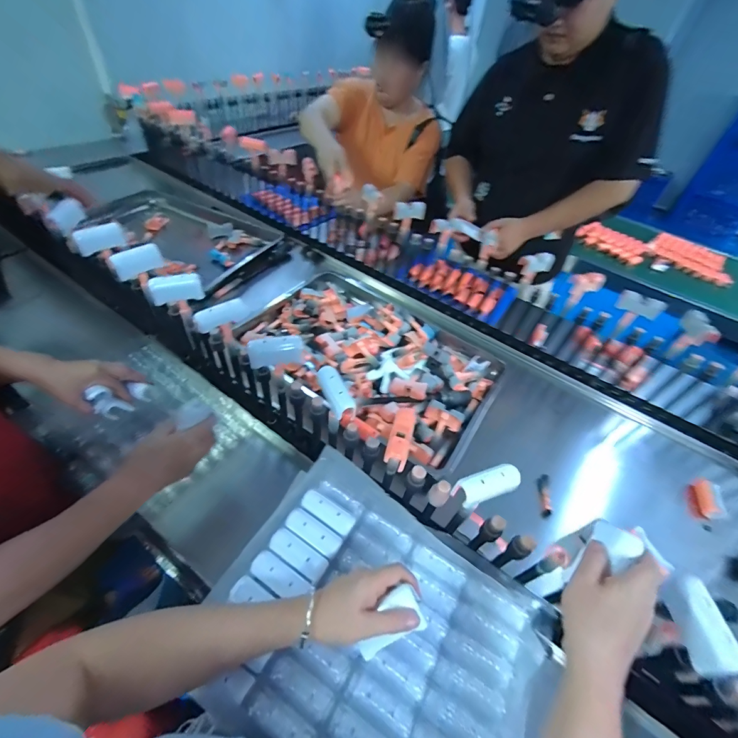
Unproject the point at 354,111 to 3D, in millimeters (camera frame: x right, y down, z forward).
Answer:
(-49, -857, 1183)

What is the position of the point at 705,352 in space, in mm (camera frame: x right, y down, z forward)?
(695, -33, 736)

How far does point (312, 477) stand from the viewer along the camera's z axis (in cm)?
52.3

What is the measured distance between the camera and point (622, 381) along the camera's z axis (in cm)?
88.1

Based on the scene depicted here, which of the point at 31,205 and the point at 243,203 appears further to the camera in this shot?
the point at 243,203

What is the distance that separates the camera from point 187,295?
2.005ft

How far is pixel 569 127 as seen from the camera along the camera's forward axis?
0.899 meters

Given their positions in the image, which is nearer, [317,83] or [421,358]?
[421,358]

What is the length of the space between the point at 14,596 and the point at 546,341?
3.444 feet

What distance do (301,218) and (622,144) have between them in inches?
35.79

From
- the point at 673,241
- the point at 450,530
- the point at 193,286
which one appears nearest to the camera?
the point at 450,530

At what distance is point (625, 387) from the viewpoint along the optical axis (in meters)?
0.880

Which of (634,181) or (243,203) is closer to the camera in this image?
(634,181)

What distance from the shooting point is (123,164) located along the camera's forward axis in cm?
148.6

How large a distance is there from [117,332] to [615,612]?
1.539m

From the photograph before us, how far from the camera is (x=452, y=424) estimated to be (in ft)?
2.476

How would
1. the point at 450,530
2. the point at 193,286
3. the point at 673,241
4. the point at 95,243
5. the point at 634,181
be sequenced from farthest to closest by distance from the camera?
the point at 673,241, the point at 634,181, the point at 95,243, the point at 193,286, the point at 450,530

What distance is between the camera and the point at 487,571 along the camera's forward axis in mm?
476

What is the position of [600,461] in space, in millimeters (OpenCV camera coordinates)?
(625, 249, 959)

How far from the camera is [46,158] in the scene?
1.274 m

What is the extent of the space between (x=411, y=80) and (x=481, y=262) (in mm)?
648

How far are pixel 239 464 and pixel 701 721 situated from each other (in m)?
0.759

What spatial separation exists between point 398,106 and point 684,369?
3.607 ft
